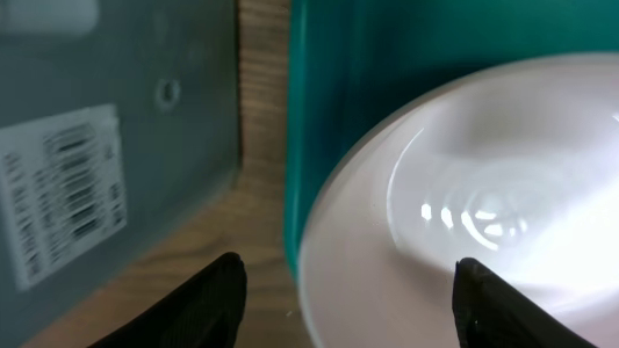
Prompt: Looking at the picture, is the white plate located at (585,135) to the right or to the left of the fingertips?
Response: Right

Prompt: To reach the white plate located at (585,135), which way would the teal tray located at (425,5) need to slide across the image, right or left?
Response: Right

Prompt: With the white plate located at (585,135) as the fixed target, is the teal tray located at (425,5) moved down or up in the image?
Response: Down

